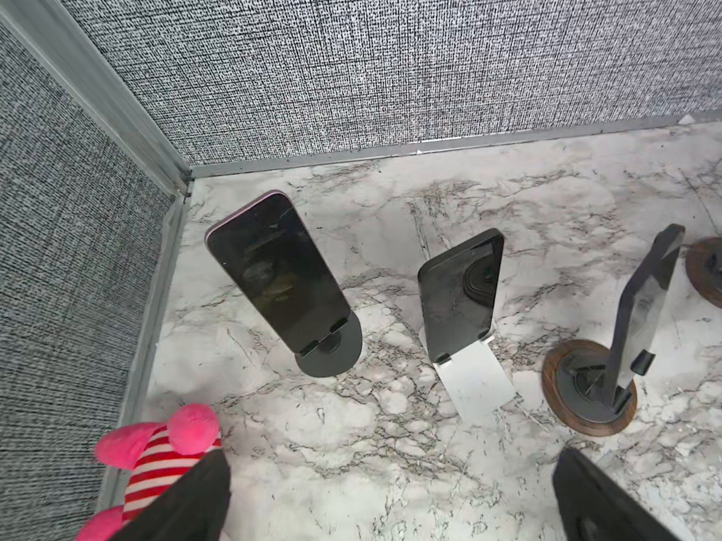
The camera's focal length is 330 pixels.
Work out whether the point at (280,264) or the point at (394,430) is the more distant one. point at (394,430)
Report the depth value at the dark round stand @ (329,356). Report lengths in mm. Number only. 393
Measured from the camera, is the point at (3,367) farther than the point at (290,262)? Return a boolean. true
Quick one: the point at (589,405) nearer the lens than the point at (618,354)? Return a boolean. false
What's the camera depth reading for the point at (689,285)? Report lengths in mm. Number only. 364
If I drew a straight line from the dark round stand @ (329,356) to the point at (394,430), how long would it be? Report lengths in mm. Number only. 106
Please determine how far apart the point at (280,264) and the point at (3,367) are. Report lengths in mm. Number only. 292
